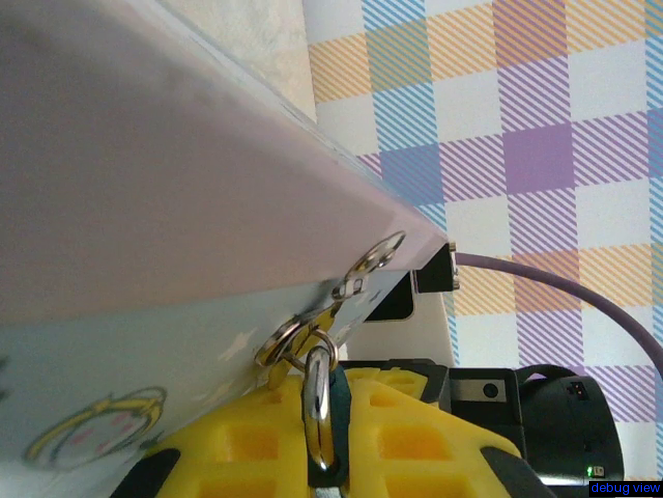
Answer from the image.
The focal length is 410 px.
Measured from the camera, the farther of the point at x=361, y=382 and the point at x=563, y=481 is the point at x=563, y=481.
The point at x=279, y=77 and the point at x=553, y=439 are 0.404 meters apart.
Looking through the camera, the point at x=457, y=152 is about 0.594 meters away.
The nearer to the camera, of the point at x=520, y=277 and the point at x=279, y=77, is the point at x=279, y=77.
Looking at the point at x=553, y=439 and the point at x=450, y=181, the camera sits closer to the point at x=553, y=439.
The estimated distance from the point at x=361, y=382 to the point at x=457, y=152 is 0.565 meters.
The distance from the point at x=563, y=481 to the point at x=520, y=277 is 0.432 meters.
